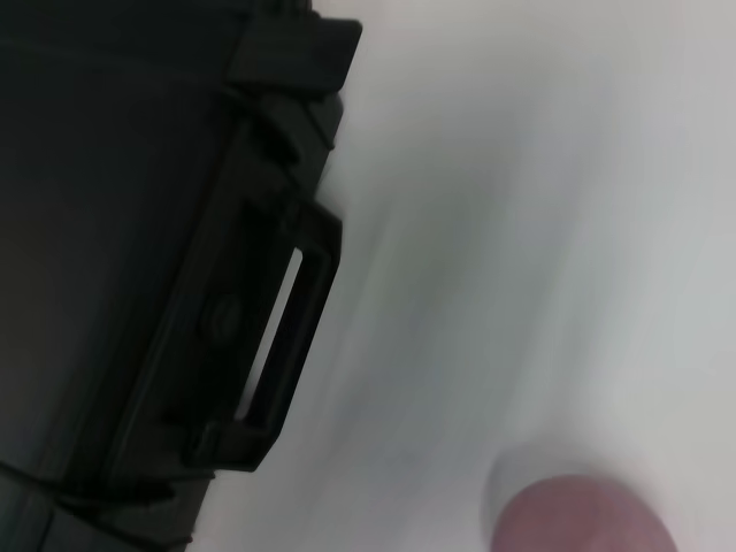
### Hey, which is nearer the camera, point (598, 179) or point (577, 491)?
Point (577, 491).

### Guess how far point (265, 320) is from the lens.
Roughly 327 mm.

### Compute the depth difference, point (580, 64) minus point (130, 138).
Roughly 92 mm.

### How far off is point (304, 344) from whoever took this picture?
Roughly 313 mm.

